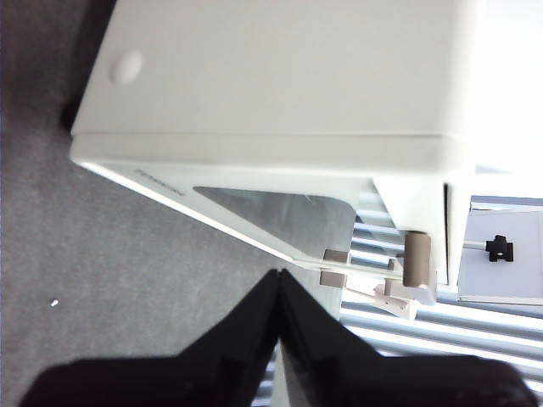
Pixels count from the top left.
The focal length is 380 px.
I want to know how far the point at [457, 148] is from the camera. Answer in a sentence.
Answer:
From the lens, the point at [457, 148] is about 11.7 centimeters away.
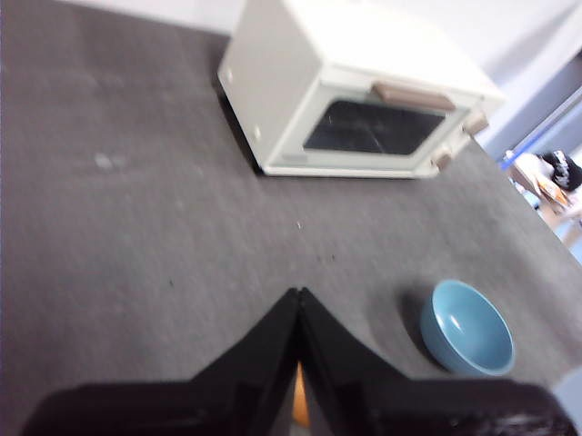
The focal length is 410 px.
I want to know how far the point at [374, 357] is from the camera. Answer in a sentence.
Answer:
From the lens, the point at [374, 357] is about 8.7 centimeters away.
